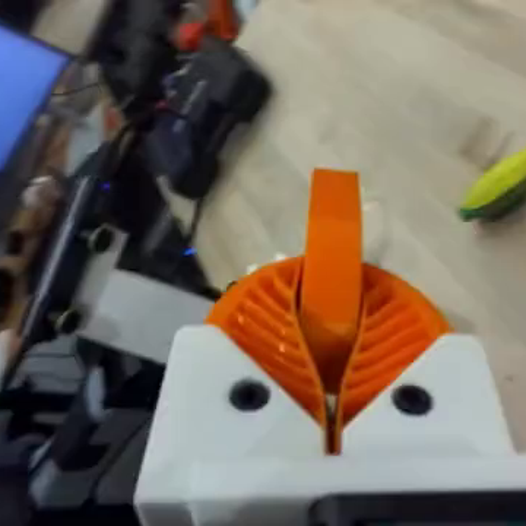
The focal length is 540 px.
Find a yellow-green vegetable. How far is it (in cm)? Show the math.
Position in the image: (509, 178)
Opposite edges: (494, 165), (522, 202)
Size in pixels = √((522 - 494)² + (202 - 165)²) = 46 px
True size ≈ 4.1 cm
Depth = focal length · true size / size in pixels = 540 · 4.1 / 46 = 48.1 cm
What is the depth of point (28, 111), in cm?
153.2
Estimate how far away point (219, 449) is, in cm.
12.0
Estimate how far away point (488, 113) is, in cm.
53.1
